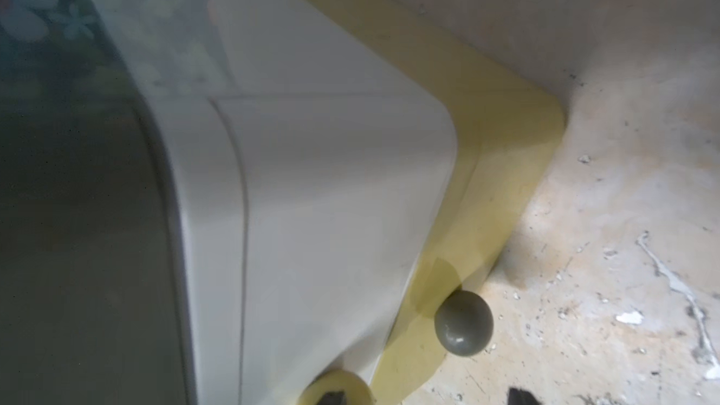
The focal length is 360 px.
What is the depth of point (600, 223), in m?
0.158
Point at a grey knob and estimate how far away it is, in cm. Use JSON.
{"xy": [462, 315], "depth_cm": 16.7}
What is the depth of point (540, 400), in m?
0.198
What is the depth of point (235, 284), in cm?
7.6
